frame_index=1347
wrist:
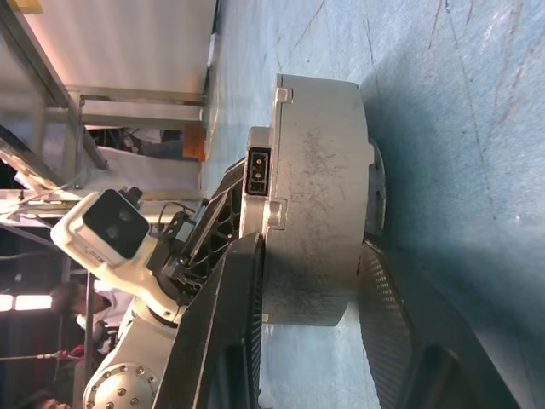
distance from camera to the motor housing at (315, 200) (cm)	9.0
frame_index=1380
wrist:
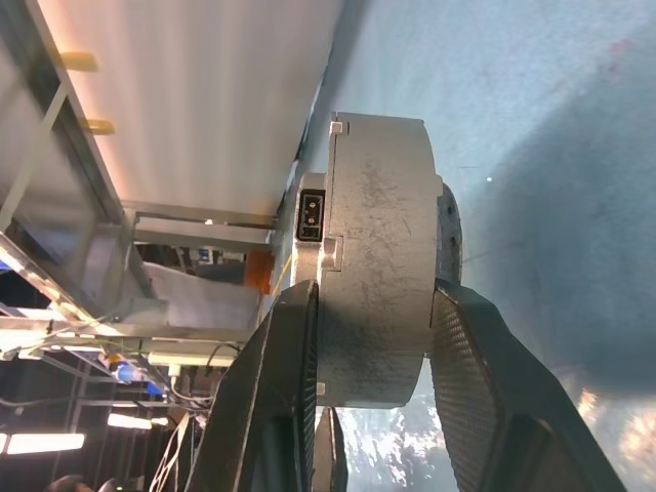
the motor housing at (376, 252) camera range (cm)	9.0
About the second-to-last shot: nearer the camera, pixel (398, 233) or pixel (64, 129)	pixel (398, 233)
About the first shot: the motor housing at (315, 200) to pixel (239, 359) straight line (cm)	4.5
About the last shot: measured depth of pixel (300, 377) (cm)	6.6
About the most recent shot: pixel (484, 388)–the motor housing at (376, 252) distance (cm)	3.6
